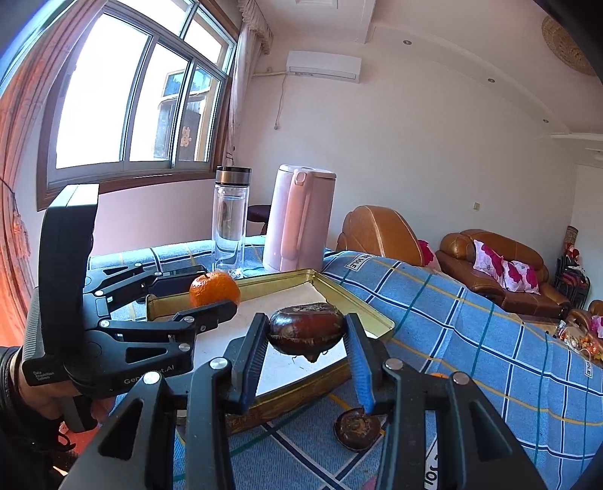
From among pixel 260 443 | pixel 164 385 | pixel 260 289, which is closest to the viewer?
pixel 164 385

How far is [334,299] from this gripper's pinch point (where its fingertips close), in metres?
0.261

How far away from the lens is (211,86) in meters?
1.653

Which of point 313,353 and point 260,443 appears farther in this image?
point 260,443

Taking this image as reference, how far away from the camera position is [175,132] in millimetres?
1350

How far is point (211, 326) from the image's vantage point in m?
0.157

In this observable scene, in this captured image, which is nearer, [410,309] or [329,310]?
[329,310]

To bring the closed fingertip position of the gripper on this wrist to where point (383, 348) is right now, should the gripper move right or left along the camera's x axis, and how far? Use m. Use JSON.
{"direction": "right", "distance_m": 0.032}

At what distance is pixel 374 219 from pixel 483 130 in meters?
2.271

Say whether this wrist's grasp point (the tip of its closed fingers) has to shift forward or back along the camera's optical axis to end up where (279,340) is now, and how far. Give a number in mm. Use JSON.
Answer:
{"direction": "back", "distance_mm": 26}

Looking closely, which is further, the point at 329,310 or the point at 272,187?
the point at 272,187

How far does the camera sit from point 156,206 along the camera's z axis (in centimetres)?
129.5

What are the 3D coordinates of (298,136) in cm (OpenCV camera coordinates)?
(-5.9, -132.5, 225.5)

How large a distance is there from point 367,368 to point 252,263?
470mm

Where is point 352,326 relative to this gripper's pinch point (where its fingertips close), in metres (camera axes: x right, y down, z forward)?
(0.022, -0.005, -0.026)

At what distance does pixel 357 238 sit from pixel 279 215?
1.279 m

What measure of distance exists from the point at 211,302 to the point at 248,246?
38.9 cm

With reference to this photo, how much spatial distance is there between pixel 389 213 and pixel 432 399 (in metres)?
1.549

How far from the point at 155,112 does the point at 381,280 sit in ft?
5.607

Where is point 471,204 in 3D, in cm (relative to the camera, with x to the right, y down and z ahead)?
(203.6, -66.8, 222.6)

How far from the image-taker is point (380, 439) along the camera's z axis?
0.550 ft

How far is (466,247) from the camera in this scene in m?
2.043

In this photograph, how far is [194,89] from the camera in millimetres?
1440

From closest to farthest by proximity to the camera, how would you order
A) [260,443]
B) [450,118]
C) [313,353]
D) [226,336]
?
[313,353] → [260,443] → [226,336] → [450,118]

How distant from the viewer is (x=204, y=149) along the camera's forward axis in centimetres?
191.4

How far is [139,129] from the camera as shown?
1.019m

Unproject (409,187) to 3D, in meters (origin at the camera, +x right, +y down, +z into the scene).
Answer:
(1.167, -0.798, 2.301)
